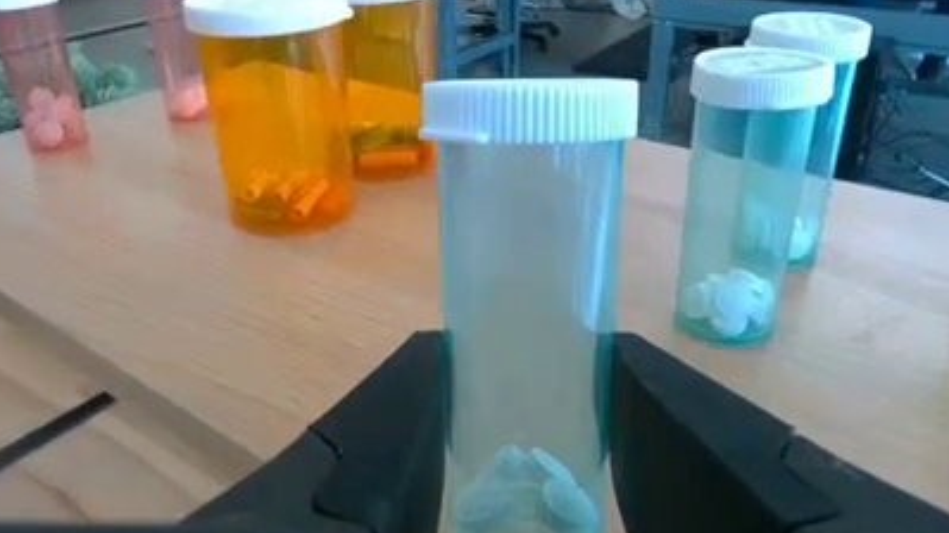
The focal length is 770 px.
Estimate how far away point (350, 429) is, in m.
0.075
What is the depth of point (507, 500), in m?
0.104
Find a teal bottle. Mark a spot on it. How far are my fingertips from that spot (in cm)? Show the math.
Where the fingertips would meet: at (530, 371), depth ≈ 10.9 cm
Teal bottle: at (524, 331), depth ≈ 9.9 cm
Ahead = object depth - fingertip depth = 9.9 - 10.9 = -1.0 cm
Right of the fingertips ≈ -0.2 cm
Down from the fingertips ≈ -0.7 cm
Distance = √(ahead² + right² + down²) = √((-1.0)² + (-0.2)² + (-0.7)²) = 1.2 cm
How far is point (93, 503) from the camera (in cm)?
32.8
